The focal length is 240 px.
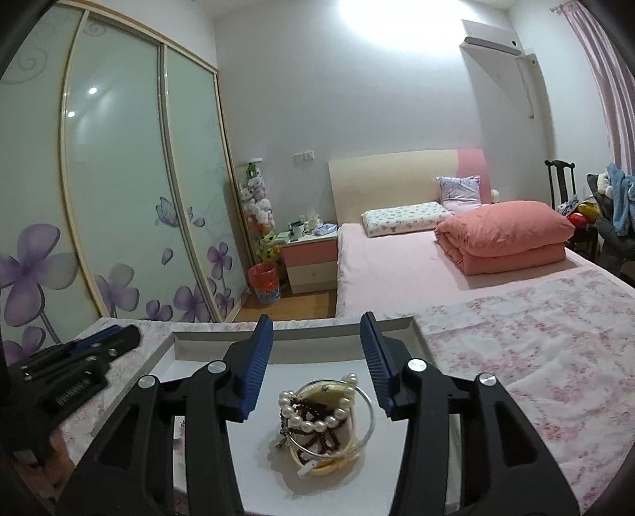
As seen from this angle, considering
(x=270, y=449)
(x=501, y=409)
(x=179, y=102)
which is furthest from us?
(x=179, y=102)

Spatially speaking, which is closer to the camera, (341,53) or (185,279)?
(185,279)

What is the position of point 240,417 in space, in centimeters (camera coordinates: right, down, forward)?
(-2.4, 5.1, 6.3)

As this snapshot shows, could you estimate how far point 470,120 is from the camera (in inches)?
66.59

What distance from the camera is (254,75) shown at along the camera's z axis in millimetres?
1787

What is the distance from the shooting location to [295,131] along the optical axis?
1946mm

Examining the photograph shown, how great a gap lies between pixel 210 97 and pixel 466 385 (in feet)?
8.013

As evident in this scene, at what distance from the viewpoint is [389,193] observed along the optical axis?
6.413 feet

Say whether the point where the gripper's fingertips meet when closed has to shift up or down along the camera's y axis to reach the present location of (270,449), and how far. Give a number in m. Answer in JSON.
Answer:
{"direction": "down", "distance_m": 0.126}

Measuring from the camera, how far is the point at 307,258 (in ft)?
6.329

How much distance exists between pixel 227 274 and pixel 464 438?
6.431ft

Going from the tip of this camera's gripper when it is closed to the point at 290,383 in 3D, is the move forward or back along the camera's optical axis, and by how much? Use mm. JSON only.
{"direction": "forward", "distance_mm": 106}

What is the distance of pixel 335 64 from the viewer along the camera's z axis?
5.550 feet

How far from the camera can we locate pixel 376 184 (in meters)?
1.950

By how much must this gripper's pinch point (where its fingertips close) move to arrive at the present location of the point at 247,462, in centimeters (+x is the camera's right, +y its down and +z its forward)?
(-6.0, 13.4, 1.6)

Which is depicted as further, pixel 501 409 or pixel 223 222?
pixel 223 222

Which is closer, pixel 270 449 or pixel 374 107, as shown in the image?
pixel 270 449

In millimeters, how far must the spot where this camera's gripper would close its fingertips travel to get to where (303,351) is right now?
161

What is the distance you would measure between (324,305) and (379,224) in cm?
71.8

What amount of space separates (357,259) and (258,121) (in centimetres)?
157.1

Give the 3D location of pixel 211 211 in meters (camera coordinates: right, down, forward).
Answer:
(-0.805, -0.356, 1.730)

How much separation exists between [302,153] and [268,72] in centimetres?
90.4

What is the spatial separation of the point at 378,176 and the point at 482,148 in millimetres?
1118

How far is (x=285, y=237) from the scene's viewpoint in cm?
202.2

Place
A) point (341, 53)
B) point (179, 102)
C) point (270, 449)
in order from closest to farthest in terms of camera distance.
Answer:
point (270, 449) < point (179, 102) < point (341, 53)

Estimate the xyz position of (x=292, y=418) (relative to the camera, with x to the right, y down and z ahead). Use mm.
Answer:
(-18, 119, 153)

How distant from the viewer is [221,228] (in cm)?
185.1
